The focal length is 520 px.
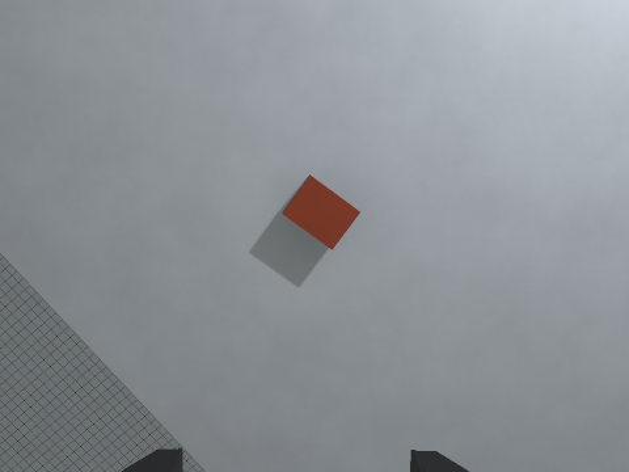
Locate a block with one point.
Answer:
(320,213)

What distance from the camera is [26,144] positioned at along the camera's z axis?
0.44 m

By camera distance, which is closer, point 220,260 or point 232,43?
point 232,43

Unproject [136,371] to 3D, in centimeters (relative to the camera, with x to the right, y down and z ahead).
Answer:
(-16.7, 12.8, 47.9)

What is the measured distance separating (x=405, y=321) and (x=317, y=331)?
0.267ft

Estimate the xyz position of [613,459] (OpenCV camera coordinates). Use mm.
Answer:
(288, 215, 509)

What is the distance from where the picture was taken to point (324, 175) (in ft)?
1.50

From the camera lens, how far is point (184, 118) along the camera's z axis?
1.462 feet

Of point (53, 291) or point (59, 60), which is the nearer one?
point (59, 60)

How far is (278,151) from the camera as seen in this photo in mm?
453

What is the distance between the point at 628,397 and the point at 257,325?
14.02 inches

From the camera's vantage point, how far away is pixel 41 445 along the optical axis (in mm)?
1437

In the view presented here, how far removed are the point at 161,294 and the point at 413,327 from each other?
234mm

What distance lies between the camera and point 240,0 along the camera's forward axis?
0.43 meters

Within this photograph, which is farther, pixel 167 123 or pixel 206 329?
pixel 206 329

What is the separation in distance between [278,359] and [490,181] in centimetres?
25.1

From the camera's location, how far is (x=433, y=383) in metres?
0.49

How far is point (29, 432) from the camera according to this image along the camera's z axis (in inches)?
56.29
